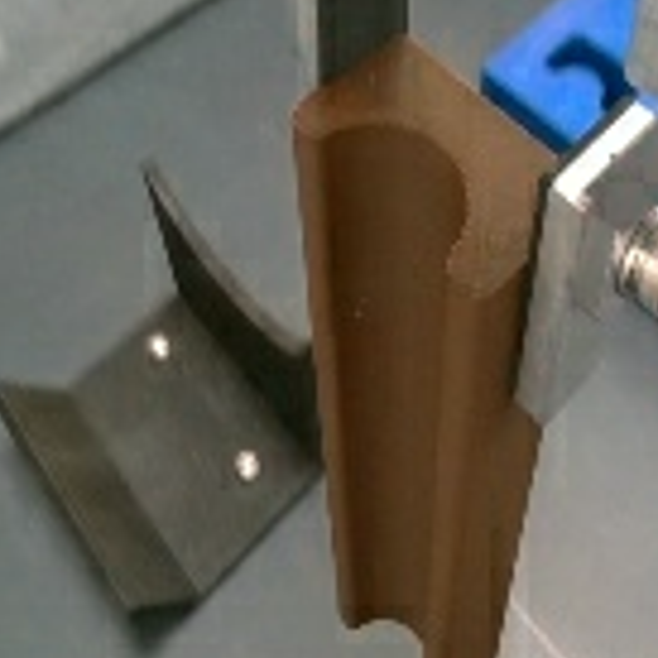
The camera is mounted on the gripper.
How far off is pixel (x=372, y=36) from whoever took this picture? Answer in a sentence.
The range from the camera to pixel (x=372, y=36) is 14.6 cm.

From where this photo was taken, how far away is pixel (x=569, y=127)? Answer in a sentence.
From the look of it, pixel (x=569, y=127) is 39.5 cm from the camera.

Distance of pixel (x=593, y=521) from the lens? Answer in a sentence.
Looking through the camera, pixel (x=593, y=521) is about 34.0 cm away.

